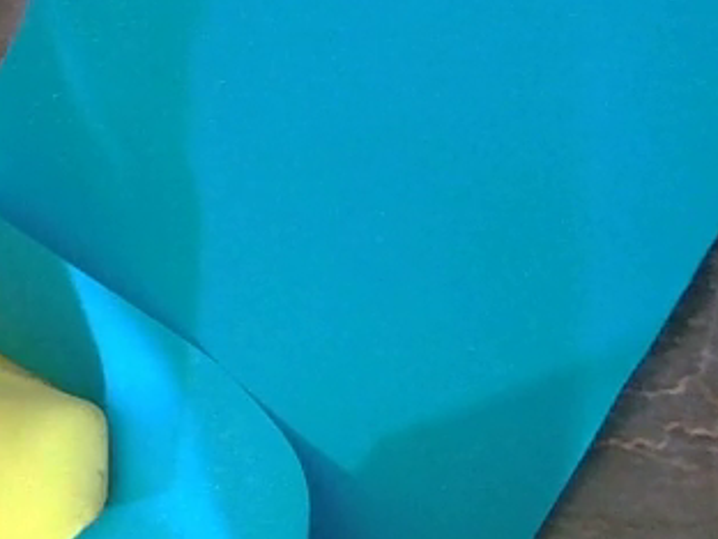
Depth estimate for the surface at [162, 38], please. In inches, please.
roughly 4 inches
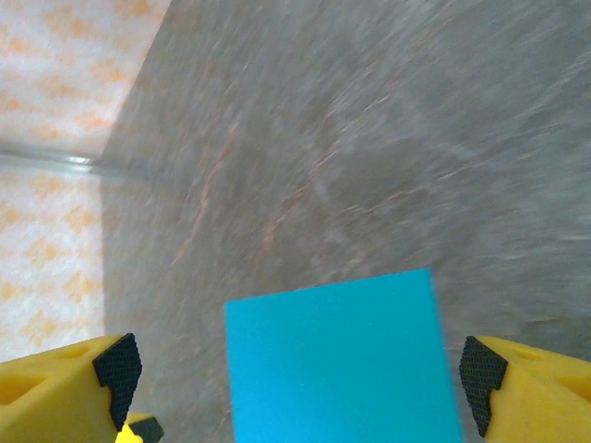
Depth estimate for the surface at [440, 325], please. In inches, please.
roughly 6 inches
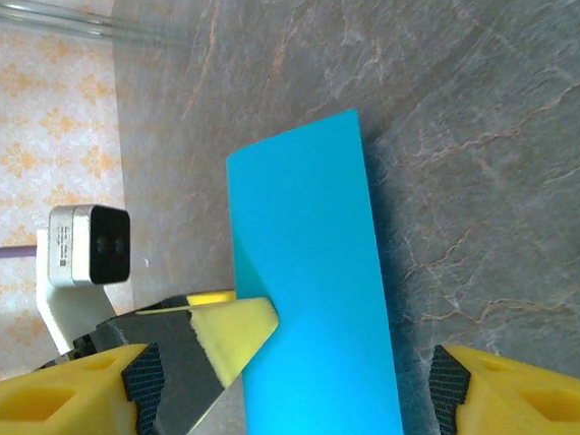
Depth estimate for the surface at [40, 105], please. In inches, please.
roughly 28 inches
